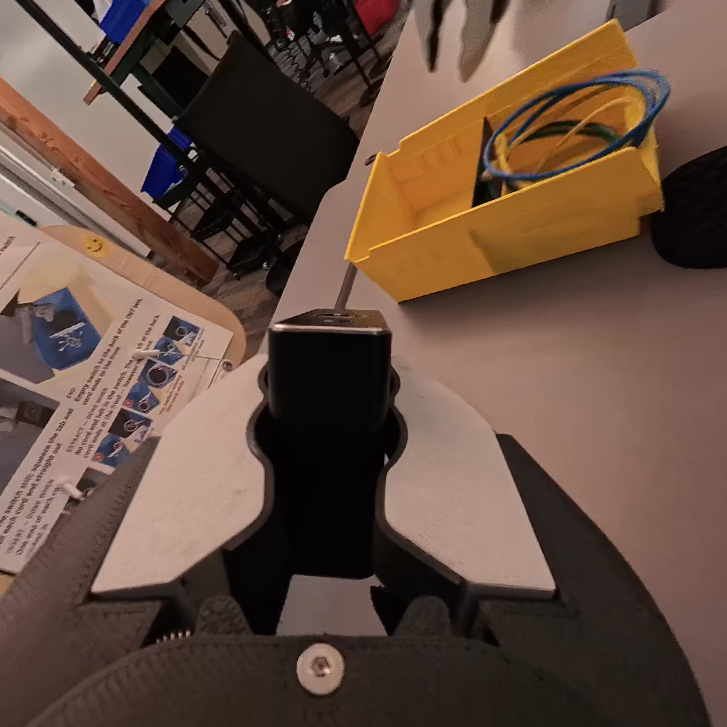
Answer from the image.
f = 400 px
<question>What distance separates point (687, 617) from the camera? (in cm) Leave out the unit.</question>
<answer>24.5</answer>
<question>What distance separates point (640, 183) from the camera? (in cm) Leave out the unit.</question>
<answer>35.8</answer>
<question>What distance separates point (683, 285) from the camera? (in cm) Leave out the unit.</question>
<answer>36.2</answer>
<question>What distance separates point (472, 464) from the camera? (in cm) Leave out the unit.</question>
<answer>8.6</answer>
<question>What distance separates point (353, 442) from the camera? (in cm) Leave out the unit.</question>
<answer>9.4</answer>
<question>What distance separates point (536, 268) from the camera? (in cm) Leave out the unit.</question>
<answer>45.8</answer>
